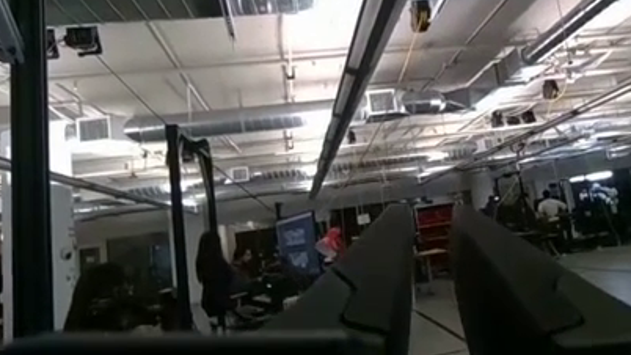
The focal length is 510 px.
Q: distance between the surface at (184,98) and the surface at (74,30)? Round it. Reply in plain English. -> Going straight from the surface at (184,98) to the surface at (74,30) covers 164 cm.
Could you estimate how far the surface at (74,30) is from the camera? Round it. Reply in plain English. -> The photo places the surface at (74,30) at a depth of 350 cm.
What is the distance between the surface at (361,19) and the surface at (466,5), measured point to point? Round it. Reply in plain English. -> In the real scene, the surface at (361,19) and the surface at (466,5) are separated by 184 cm, point to point.
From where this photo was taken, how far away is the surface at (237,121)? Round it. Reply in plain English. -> The distance between the lens and the surface at (237,121) is 537 cm.
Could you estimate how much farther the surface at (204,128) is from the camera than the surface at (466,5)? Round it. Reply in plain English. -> The depth of the surface at (204,128) exceeds that of the surface at (466,5) by 147 cm.
